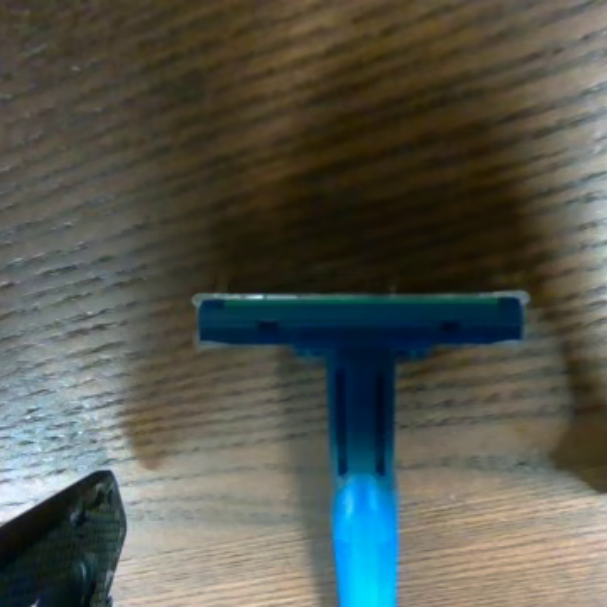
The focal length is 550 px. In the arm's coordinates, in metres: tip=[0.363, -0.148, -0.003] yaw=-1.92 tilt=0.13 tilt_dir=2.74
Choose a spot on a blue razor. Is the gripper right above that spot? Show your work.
Blue razor: pixel (368, 331)
Where the gripper would land: (356, 502)
Offset right in the image ≈ 0.001 m
Offset up in the image ≈ 0.040 m
Image right, in the arm's axes = (cos(yaw), sin(yaw)) = (cos(-1.92), sin(-1.92)) = (-0.342, -0.940)
Image up, in the arm's axes = (-sin(yaw), cos(yaw)) = (0.940, -0.342)
Move = offset right × image right + offset up × image up = 0.001 × (-0.342, -0.940) + 0.040 × (0.940, -0.342) = (0.037, -0.015) m
New position = tip + move = (0.363, -0.148) + (0.037, -0.015) = (0.400, -0.163) m
Distance to move = √(0.037² + (-0.015)²) = 0.040 m
Lined up (within 0.02 m)? 0.040 ≥ 0.02, so no
